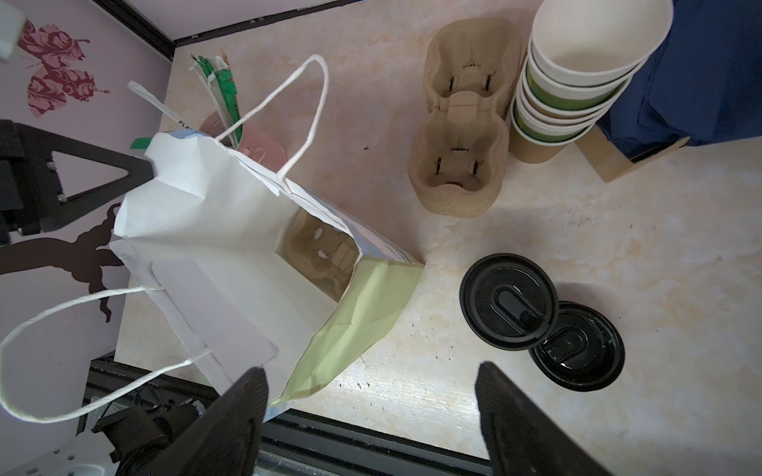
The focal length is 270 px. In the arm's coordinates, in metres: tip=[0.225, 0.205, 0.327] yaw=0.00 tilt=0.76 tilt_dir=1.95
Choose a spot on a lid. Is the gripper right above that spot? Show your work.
Lid: at (509, 300)
Where the gripper would land: (439, 311)
Gap right in the picture ≈ 0.076 m
Gap up in the picture ≈ 0.020 m
Picture right, in the arm's axes = (cos(yaw), sin(yaw)) = (cos(0.00), sin(0.00)) = (1.000, 0.000)
Picture up, in the arm's axes = (-sin(yaw), cos(yaw)) = (0.000, 1.000)
Move = gap right × picture right + gap up × picture up = 0.076 × (1.000, 0.000) + 0.020 × (0.000, 1.000) = (0.076, 0.020) m
New position = tip + move = (0.225, 0.205) + (0.076, 0.020) = (0.301, 0.225) m
Distance to move = √(0.076² + 0.020²) = 0.079 m
Lined up (within 0.02 m)? 0.079 ≥ 0.02, so no
